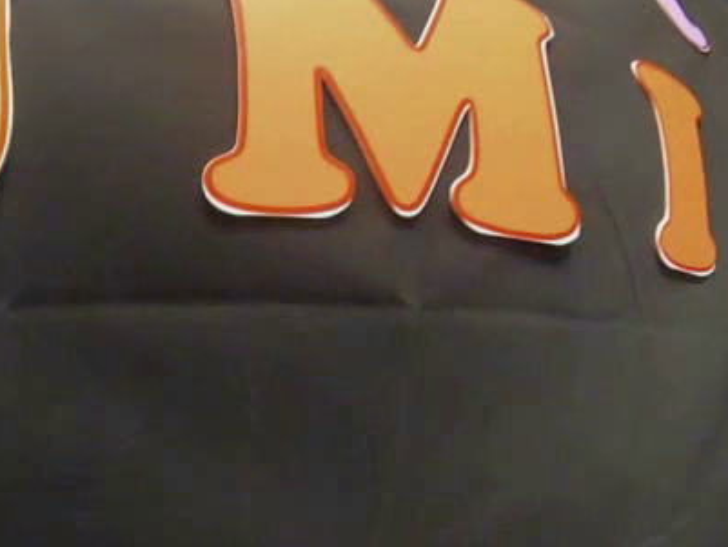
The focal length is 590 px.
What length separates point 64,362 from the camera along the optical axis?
401 mm

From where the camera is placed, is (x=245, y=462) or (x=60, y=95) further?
(x=245, y=462)

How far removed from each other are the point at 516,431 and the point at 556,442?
65 millimetres

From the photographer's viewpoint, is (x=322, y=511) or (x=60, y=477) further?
(x=322, y=511)

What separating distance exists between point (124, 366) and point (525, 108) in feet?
1.57

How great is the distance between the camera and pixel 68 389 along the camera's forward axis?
403mm

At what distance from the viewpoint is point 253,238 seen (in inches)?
17.87

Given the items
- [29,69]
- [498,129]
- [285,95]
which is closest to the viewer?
[29,69]

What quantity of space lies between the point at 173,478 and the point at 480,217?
0.38 meters

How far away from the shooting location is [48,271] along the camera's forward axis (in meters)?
0.40

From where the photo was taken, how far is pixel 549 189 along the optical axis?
1.842 feet

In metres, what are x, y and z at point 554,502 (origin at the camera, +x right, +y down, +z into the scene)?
(0.242, 0.260, 0.601)

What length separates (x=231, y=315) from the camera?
0.45m

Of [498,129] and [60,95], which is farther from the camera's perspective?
[498,129]

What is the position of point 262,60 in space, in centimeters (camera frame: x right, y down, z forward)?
(-6.0, -20.2, 45.2)

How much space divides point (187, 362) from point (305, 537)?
220mm

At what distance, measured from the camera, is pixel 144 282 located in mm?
424

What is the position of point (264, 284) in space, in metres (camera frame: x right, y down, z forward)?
(-0.079, 0.011, 0.459)

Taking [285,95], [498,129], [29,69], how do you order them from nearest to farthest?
[29,69] < [285,95] < [498,129]

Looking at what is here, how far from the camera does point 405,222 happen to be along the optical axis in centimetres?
50.3

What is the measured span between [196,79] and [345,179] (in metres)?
0.15

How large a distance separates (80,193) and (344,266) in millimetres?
215

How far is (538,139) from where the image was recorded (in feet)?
1.82
